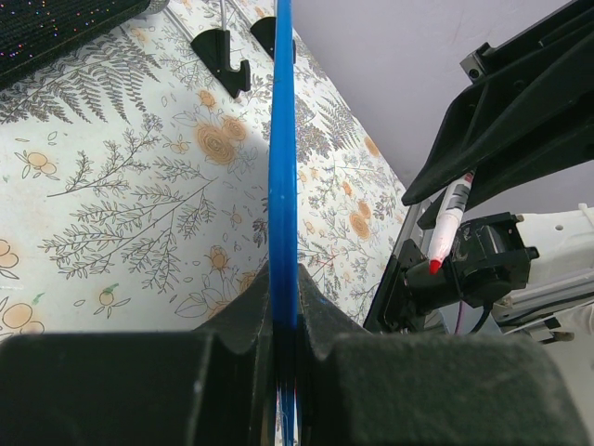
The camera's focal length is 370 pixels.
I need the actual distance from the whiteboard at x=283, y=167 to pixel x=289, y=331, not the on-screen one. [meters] 0.040 m.
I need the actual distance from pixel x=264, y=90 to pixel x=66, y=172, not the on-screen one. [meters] 0.283 m.
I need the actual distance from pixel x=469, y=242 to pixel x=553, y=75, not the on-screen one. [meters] 0.282 m.
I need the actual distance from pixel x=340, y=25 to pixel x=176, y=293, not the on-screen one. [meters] 0.580 m.
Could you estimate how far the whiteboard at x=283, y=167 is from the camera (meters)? 0.085 m.
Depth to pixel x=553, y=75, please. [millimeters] 153 mm.
